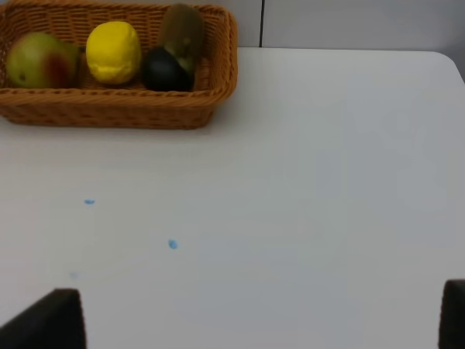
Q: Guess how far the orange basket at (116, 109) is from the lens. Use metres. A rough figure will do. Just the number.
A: 0.51
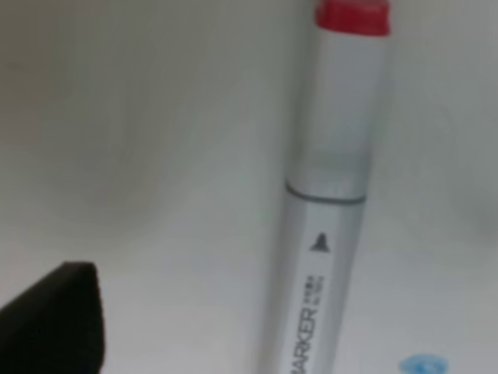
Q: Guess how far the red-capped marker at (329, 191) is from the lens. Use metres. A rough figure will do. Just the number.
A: 0.13
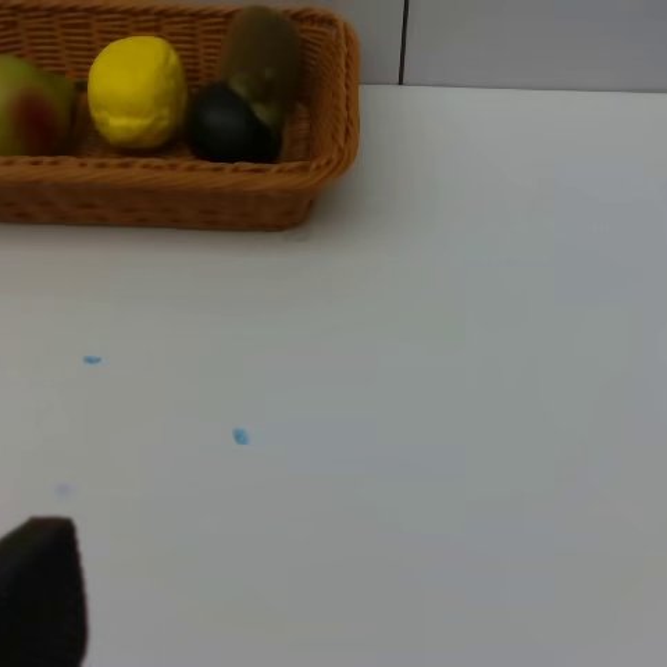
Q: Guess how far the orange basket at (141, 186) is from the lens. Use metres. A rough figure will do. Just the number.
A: 0.49
